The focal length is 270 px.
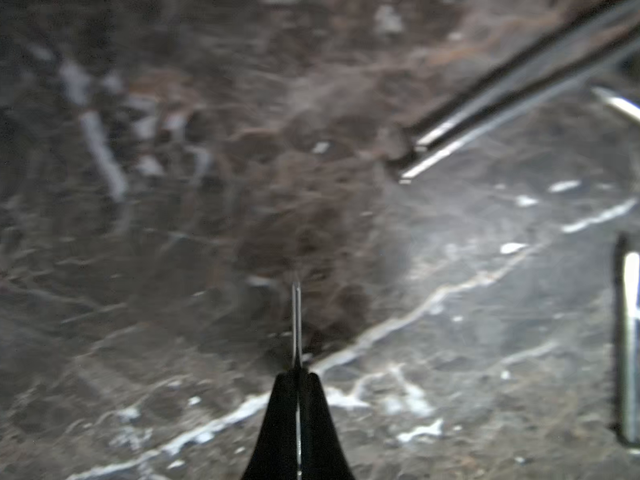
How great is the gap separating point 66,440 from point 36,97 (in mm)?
153

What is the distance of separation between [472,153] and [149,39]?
0.299 feet

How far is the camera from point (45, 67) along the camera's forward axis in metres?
0.071

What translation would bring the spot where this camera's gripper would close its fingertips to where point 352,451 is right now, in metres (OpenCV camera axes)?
(0.020, 0.036, 0.022)

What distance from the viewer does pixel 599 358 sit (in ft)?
0.312

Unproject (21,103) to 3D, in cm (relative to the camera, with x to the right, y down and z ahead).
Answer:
(-9.2, -3.9, 7.5)

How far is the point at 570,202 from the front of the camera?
0.257 ft

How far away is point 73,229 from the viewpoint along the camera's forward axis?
8.9 cm

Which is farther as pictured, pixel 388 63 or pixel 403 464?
pixel 403 464

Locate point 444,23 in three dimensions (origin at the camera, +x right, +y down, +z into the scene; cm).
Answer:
(2.9, -4.8, 6.5)

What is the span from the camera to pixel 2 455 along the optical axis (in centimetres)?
13.9

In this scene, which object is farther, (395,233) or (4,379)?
(4,379)

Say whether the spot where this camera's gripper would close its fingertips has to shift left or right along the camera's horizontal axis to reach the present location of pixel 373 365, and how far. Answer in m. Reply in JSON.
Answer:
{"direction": "right", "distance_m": 0.026}

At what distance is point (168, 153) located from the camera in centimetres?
7.8

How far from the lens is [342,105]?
0.236ft

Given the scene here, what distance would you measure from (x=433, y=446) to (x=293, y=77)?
136mm

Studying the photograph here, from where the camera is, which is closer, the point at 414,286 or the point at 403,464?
the point at 414,286

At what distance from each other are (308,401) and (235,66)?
0.090 m

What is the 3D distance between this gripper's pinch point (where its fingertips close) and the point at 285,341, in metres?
0.015

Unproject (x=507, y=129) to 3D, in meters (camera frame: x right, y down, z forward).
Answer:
(0.048, -0.027, 0.072)

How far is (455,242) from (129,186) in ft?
0.338

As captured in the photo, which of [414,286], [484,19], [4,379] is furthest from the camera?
[4,379]

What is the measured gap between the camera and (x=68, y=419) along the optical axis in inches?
4.89

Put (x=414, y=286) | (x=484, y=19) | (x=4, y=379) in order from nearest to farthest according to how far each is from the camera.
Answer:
(x=484, y=19) → (x=414, y=286) → (x=4, y=379)

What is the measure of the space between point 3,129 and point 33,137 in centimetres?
1.0

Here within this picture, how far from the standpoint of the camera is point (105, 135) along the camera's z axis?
77 millimetres

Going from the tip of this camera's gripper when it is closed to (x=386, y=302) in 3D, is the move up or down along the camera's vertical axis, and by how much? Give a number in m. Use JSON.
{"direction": "up", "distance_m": 0.029}
